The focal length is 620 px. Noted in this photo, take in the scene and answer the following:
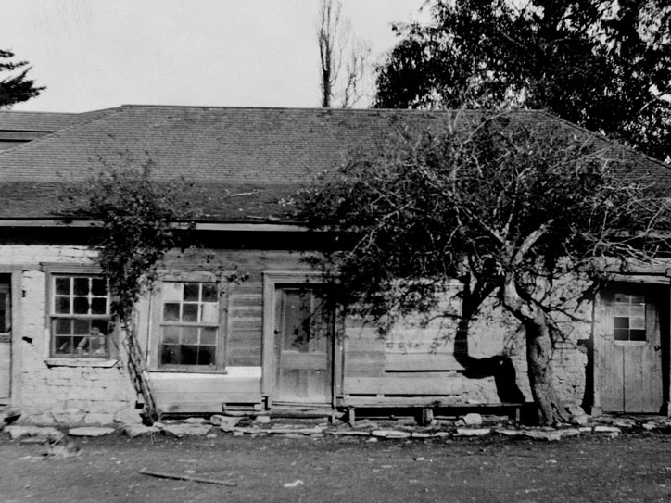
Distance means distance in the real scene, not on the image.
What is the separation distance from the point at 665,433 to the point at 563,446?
1.70 m

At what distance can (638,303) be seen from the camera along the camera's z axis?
9.30 meters

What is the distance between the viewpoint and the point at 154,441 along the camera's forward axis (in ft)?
27.1

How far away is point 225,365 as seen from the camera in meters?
9.20

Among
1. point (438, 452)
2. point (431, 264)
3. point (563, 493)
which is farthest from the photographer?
point (431, 264)

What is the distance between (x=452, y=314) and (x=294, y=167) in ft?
14.8

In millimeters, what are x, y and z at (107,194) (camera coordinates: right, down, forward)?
(-3213, -814, 8914)

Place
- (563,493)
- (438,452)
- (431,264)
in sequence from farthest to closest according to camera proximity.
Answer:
(431,264)
(438,452)
(563,493)

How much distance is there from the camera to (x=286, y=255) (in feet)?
30.3

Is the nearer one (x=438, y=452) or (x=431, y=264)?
(x=438, y=452)

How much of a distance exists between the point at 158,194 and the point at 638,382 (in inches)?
301

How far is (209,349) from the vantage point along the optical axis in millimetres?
9307

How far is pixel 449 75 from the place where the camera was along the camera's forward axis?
63.9 feet

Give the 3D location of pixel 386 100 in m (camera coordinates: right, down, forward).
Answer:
(1.76, -5.14, 21.06)

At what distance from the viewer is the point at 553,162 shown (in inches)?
332

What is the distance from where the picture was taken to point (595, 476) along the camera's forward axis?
649 cm

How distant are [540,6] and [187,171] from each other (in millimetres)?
13536

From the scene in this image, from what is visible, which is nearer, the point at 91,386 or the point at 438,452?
the point at 438,452

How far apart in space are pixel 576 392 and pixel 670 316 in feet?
5.89

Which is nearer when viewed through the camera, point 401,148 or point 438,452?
point 438,452

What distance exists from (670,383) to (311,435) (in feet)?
17.6

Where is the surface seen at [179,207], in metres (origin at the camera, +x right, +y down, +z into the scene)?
(-2.27, -0.64, 9.14)

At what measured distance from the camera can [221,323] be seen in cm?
925
